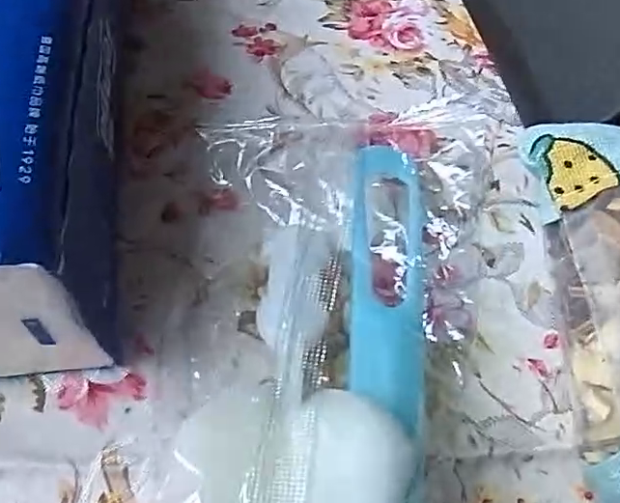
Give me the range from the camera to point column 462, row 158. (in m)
The distance from the camera to point column 462, row 158 is 0.191 m.
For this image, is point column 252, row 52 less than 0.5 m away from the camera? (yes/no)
yes
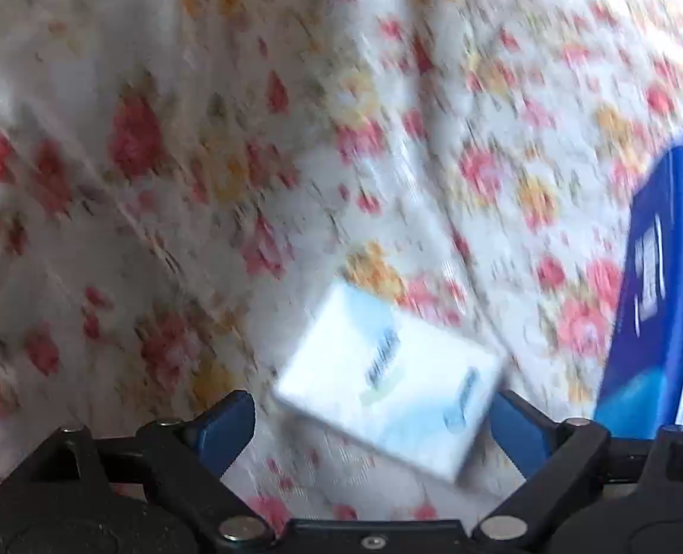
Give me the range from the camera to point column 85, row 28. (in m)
The distance from the camera to point column 85, row 28 is 0.091 m.
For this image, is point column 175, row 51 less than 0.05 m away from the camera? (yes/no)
no
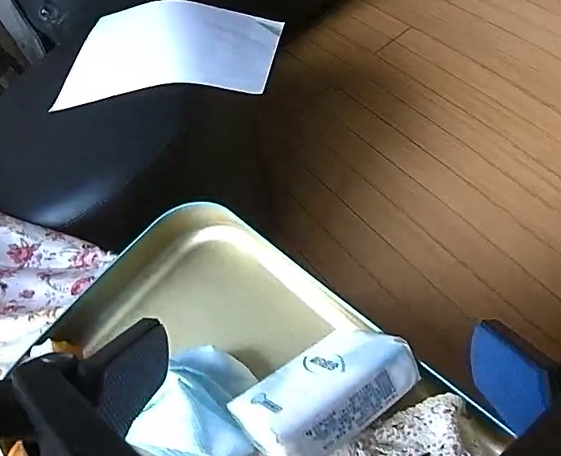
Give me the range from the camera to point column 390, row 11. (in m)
The distance from the camera to point column 390, row 11 is 0.968 m.
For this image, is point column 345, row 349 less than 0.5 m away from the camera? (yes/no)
yes
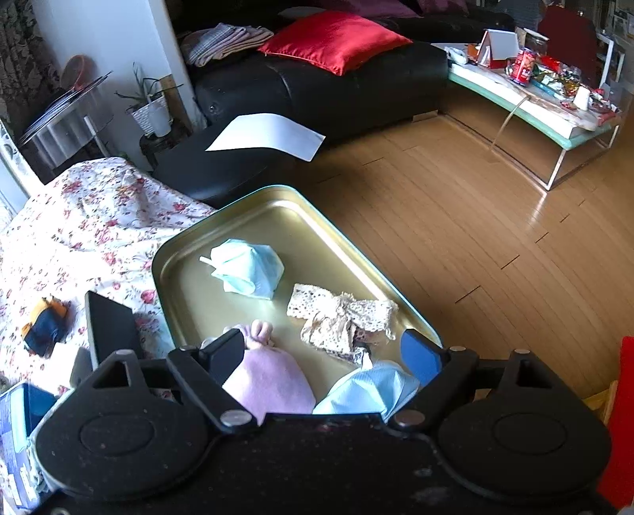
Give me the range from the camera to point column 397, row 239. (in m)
The distance from the camera to point column 397, row 239 is 0.757 m.
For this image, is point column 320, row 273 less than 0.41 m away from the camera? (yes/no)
yes
